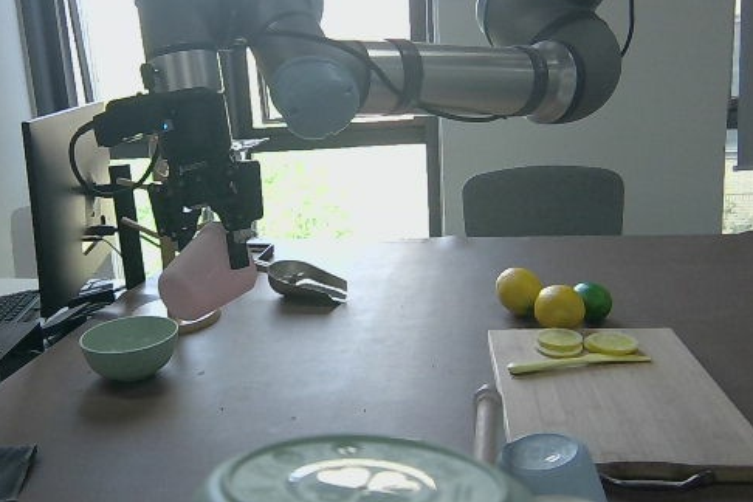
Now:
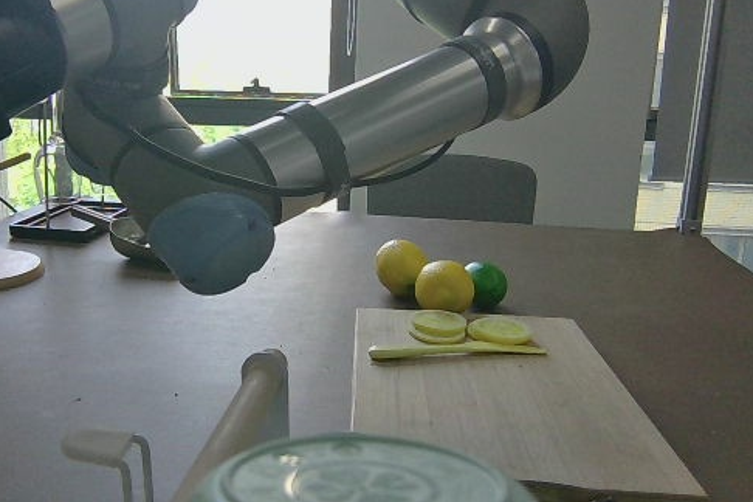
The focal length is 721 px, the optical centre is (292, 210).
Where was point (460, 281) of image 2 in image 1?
[574, 302]
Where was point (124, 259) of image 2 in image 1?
[280, 297]
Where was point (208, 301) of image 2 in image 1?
[362, 330]
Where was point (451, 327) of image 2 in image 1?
[570, 343]
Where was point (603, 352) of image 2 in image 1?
[698, 355]
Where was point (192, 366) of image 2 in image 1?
[369, 386]
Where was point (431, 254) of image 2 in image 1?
[543, 278]
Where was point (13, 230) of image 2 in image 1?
hidden
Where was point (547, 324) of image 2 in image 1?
[649, 334]
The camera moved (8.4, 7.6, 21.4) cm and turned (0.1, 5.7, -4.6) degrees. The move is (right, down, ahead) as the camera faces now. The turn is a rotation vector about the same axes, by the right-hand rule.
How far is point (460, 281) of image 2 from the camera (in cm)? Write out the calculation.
Match in image 1: (574, 302)
Lens distortion: small
Corrected for the turn = (574, 302) rotated by (-0.1, -5.7, 4.6) degrees = (486, 319)
Disparity in y = 319 - 281 = 38 px
Pixels from centre = 319 - 210 = 109 px
Depth = (focal length * move down - pixels from centre * move ahead) / disparity = (721 * 7.6 - 109 * 21.4) / 38 = (5479.6 - 2332.6) / 38 = 3147 / 38 = 82.8 cm
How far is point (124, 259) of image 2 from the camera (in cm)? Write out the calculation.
Match in image 1: (280, 297)
Lens distortion: small
Corrected for the turn = (280, 297) rotated by (-0.1, -5.7, 4.6) degrees = (201, 295)
Disparity in x = 201 - 124 = 77 px
Pixels from centre = 201 - 292 = -91 px
Depth = (focal length * move right - pixels from centre * move ahead) / disparity = (721 * 8.4 - (-91) * 21.4) / 77 = (6056.4 - (-1947.4)) / 77 = 8003.8 / 77 = 103.9 cm
